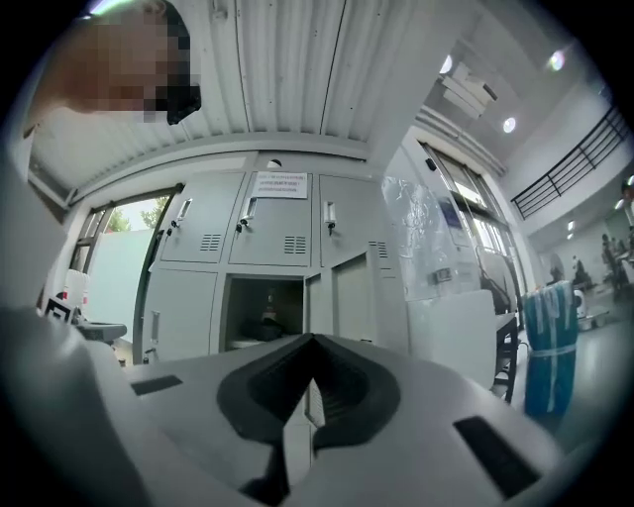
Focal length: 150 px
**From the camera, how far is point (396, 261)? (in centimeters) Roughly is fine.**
It's about 50 centimeters away.

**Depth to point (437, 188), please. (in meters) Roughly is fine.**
1.51 meters.

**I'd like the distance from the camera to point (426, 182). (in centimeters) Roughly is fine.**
It's 150 centimeters away.

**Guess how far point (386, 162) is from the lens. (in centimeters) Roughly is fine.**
Its depth is about 133 centimeters.

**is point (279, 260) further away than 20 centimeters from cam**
yes

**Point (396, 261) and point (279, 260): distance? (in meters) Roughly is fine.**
It comes to 0.41 meters.

